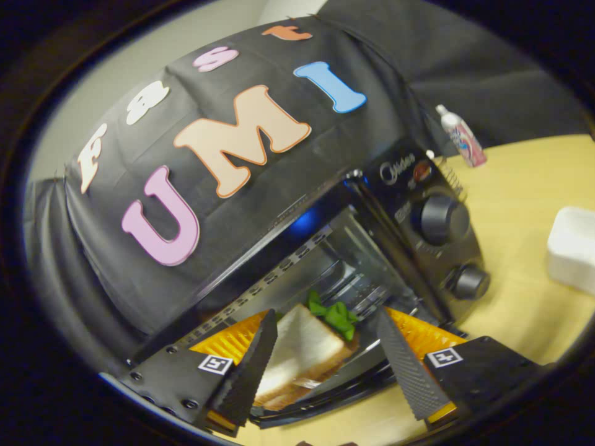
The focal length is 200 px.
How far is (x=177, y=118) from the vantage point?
555 millimetres

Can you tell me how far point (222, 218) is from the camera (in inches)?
24.08

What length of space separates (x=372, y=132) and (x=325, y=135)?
185 mm

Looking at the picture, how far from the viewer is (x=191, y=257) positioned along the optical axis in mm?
606

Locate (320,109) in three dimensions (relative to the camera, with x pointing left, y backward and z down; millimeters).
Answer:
(-67, -622, -468)

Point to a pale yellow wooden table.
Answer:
[519,204]

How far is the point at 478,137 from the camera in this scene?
0.519 m

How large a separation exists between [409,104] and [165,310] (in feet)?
4.671

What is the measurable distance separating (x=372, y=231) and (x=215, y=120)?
706 mm

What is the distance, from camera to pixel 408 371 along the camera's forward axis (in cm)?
5.3

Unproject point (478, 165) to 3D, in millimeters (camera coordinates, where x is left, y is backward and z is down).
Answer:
(-440, -333, -175)

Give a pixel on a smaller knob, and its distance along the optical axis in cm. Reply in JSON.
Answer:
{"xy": [470, 281], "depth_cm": 9.9}

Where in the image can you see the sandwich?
[302,352]

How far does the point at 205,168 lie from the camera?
1.935 feet

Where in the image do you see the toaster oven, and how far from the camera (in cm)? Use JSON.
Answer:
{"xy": [395, 229], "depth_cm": 11.1}

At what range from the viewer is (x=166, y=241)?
589mm

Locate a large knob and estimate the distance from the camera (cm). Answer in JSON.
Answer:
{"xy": [444, 218], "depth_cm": 9.7}

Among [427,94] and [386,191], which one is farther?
[427,94]

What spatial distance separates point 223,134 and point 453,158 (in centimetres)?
77.8

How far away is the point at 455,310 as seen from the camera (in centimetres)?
11.7

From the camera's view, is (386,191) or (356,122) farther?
(356,122)

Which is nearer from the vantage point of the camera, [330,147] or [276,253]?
[276,253]

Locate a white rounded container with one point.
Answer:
[581, 248]
